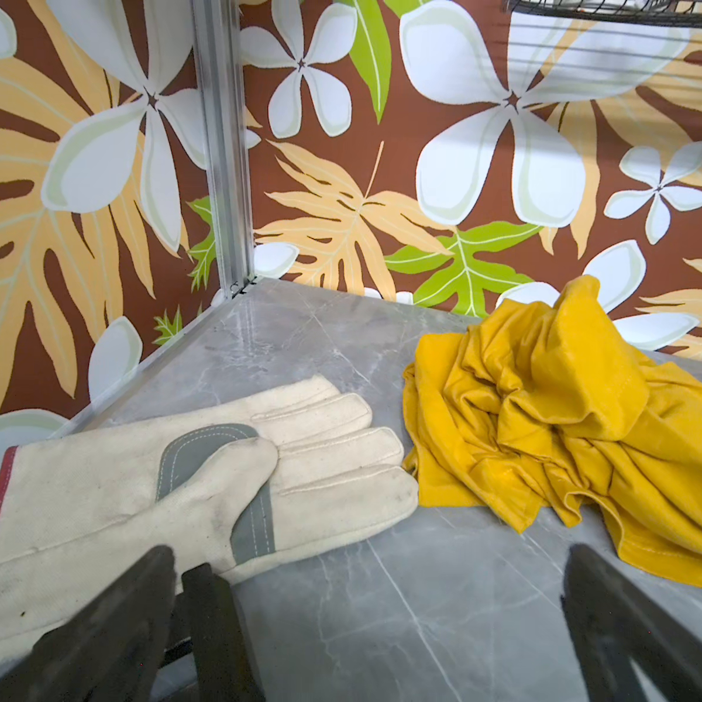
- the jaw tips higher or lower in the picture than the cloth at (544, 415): lower
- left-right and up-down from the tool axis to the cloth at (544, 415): 12 centimeters to the right, then 7 centimeters down
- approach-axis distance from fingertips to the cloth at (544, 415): 15 centimeters
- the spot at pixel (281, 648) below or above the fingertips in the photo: below
